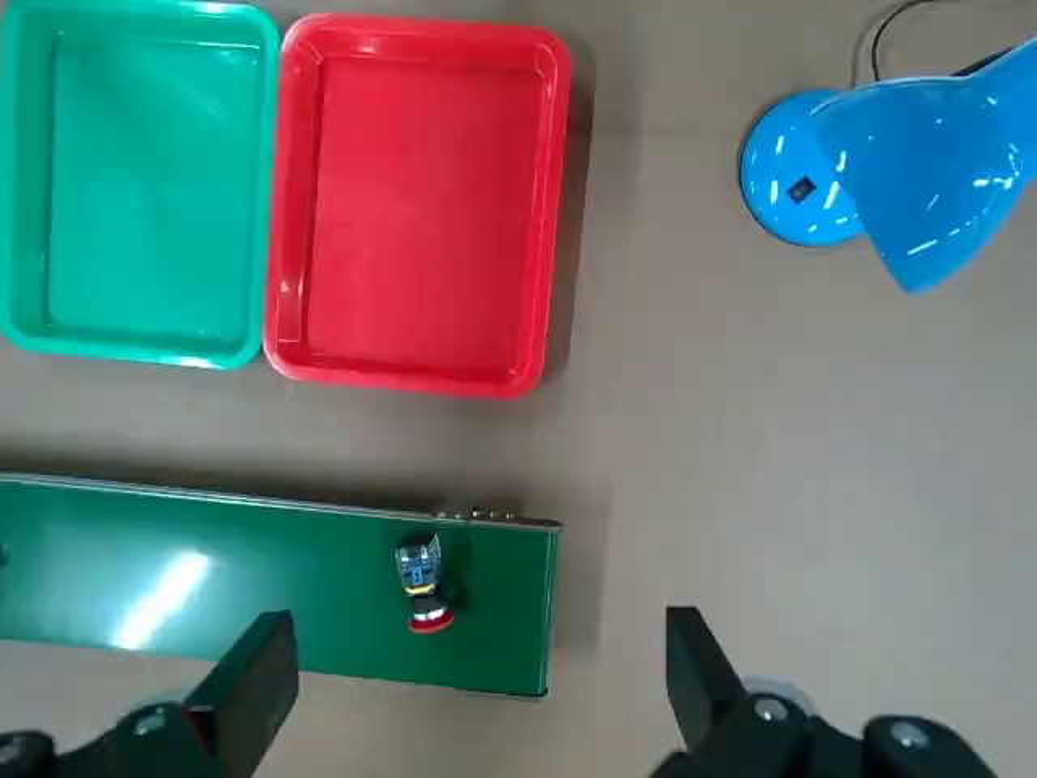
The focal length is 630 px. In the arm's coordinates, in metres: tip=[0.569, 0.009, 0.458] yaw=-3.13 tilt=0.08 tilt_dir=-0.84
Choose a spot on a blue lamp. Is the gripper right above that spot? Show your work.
Blue lamp: pixel (913, 162)
Spot straight below the gripper: (539, 422)
Error right in the picture ≈ 0.181 m
Error up in the picture ≈ 0.150 m
Picture right, in the arm's axes = (cos(yaw), sin(yaw)) = (cos(-3.13), sin(-3.13)) = (-1.000, -0.012)
Picture up, in the arm's axes = (-sin(yaw), cos(yaw)) = (0.012, -1.000)
Move = error right × picture right + error up × picture up = 0.181 × (-1.000, -0.012) + 0.150 × (0.012, -1.000) = (-0.179, -0.152) m
Goal = tip + move = (0.569, 0.009) + (-0.179, -0.152) = (0.390, -0.143) m
Distance to move = √((-0.179)² + (-0.152)²) = 0.235 m
Lined up (within 0.02 m)? 0.235 ≥ 0.02, so no
